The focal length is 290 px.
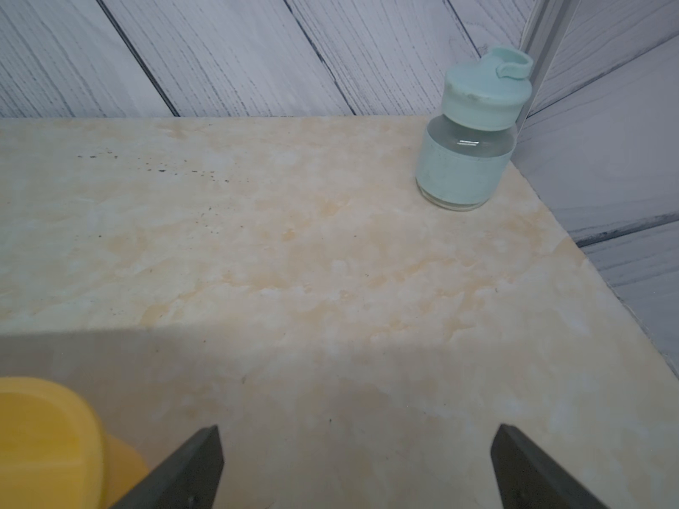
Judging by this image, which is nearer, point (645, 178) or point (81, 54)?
point (645, 178)

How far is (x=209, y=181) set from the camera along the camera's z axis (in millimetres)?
286

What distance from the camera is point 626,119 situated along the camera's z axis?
248 millimetres

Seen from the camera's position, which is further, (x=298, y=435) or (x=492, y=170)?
(x=492, y=170)

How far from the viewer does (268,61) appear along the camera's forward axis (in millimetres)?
357

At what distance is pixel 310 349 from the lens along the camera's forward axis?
0.603 feet

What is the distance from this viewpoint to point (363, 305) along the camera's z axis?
20.4cm

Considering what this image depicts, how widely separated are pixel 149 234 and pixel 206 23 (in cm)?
24.3

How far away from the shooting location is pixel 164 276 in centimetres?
21.8

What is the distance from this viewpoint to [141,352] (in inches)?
7.18

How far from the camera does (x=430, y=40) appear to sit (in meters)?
0.351

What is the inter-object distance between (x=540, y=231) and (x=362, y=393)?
220 millimetres

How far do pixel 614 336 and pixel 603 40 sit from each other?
0.273 meters

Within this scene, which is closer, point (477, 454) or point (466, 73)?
point (477, 454)

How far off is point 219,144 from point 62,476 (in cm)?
27.9

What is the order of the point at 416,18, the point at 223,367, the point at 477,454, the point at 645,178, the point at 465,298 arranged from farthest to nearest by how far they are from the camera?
1. the point at 416,18
2. the point at 645,178
3. the point at 465,298
4. the point at 223,367
5. the point at 477,454

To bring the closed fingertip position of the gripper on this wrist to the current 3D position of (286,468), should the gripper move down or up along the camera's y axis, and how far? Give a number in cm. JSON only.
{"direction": "down", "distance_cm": 4.8}

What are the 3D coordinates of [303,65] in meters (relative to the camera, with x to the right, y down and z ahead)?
(-0.042, -0.214, 0.361)

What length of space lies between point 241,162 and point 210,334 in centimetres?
18.1

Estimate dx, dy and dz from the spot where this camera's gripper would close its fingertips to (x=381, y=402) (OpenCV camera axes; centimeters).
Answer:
(1.8, 2.8, 7.1)

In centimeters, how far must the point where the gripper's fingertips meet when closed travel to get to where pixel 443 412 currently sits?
9.2

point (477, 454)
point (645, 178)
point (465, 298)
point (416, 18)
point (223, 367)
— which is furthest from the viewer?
point (416, 18)

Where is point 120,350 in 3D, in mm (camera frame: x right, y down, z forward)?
(-133, 55, 183)

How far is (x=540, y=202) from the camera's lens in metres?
0.286

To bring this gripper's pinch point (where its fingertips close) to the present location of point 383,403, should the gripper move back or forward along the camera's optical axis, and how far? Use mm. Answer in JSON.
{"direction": "forward", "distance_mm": 71}

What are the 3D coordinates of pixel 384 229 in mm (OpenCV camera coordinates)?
(41, -20, 252)

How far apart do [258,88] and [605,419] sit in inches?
17.35
